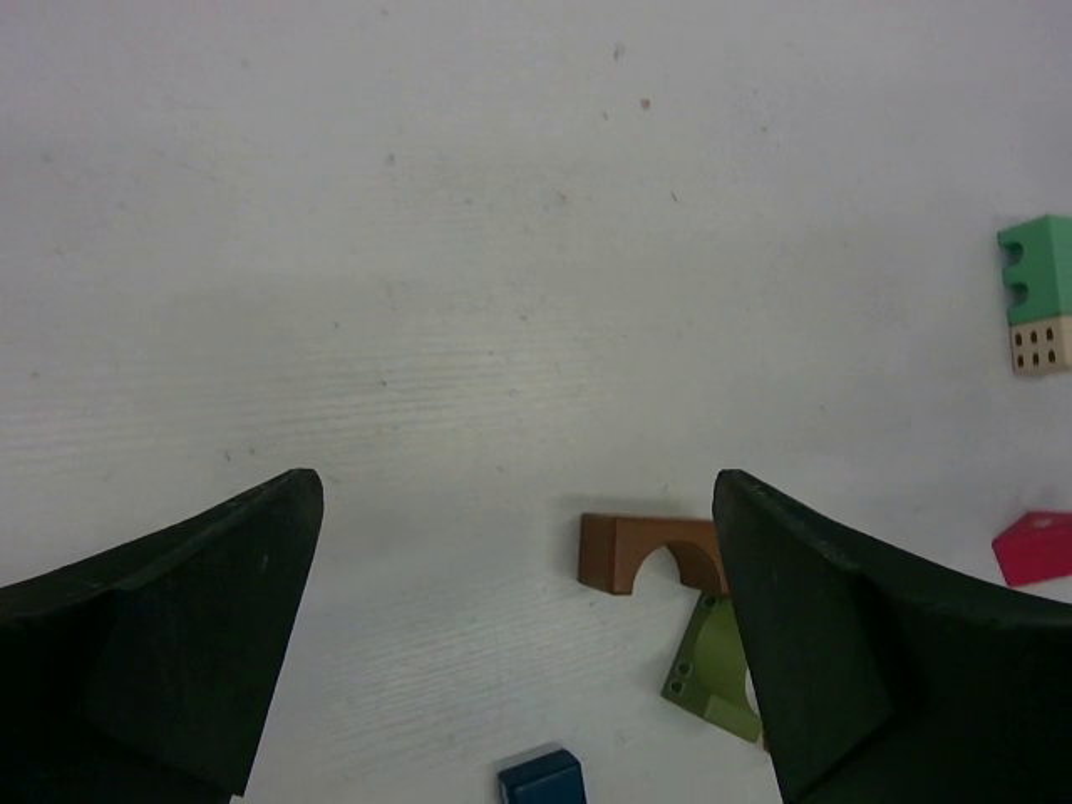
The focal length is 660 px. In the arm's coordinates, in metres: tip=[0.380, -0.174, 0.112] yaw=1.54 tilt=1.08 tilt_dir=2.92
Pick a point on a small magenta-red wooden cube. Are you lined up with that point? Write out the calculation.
Small magenta-red wooden cube: pixel (1032, 551)
Going straight down, the gripper lands at: (420, 525)
Offset right in the image ≈ 0.346 m
Offset up in the image ≈ -0.011 m
Image right, in the arm's axes = (cos(yaw), sin(yaw)) = (cos(1.54), sin(1.54)) = (0.031, 1.000)
Image up, in the arm's axes = (-sin(yaw), cos(yaw)) = (-1.000, 0.031)
Move = offset right * image right + offset up * image up = 0.346 * (0.031, 1.000) + (-0.011) * (-1.000, 0.031) = (0.022, 0.346) m
New position = tip + move = (0.380, -0.174) + (0.022, 0.346) = (0.402, 0.172) m
Distance to move = sqrt(0.022^2 + 0.346^2) = 0.347 m
Lined up (within 0.02 m)? 0.347 >= 0.02, so no
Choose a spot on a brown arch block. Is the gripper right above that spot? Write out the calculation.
Brown arch block: pixel (615, 543)
Going straight down, the gripper lands at: (420, 525)
Offset right in the image ≈ 0.070 m
Offset up in the image ≈ -0.007 m
Image right, in the arm's axes = (cos(yaw), sin(yaw)) = (cos(1.54), sin(1.54)) = (0.031, 1.000)
Image up, in the arm's axes = (-sin(yaw), cos(yaw)) = (-1.000, 0.031)
Move = offset right * image right + offset up * image up = 0.070 * (0.031, 1.000) + (-0.007) * (-1.000, 0.031) = (0.009, 0.070) m
New position = tip + move = (0.380, -0.174) + (0.009, 0.070) = (0.389, -0.104) m
Distance to move = sqrt(0.009^2 + 0.070^2) = 0.071 m
Lined up (within 0.02 m)? 0.071 >= 0.02, so no
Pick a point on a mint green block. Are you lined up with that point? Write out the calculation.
Mint green block: pixel (1035, 243)
Going straight down, the gripper lands at: (420, 525)
Offset right in the image ≈ 0.349 m
Offset up in the image ≈ 0.167 m
Image right, in the arm's axes = (cos(yaw), sin(yaw)) = (cos(1.54), sin(1.54)) = (0.031, 1.000)
Image up, in the arm's axes = (-sin(yaw), cos(yaw)) = (-1.000, 0.031)
Move = offset right * image right + offset up * image up = 0.349 * (0.031, 1.000) + 0.167 * (-1.000, 0.031) = (-0.156, 0.354) m
New position = tip + move = (0.380, -0.174) + (-0.156, 0.354) = (0.224, 0.180) m
Distance to move = sqrt((-0.156)^2 + 0.354^2) = 0.387 m
Lined up (within 0.02 m)? 0.387 >= 0.02, so no
